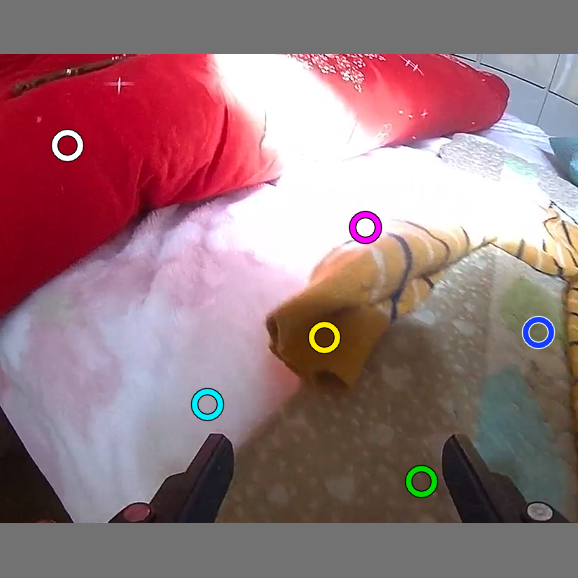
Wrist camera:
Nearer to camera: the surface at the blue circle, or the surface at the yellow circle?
the surface at the yellow circle
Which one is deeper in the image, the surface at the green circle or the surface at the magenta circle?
the surface at the magenta circle
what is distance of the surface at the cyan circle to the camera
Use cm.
~15.6 centimetres
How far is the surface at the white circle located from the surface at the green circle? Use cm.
~26.0 centimetres
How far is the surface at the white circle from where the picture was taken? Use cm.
~17.7 centimetres
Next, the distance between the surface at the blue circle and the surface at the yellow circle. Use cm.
~17.5 centimetres
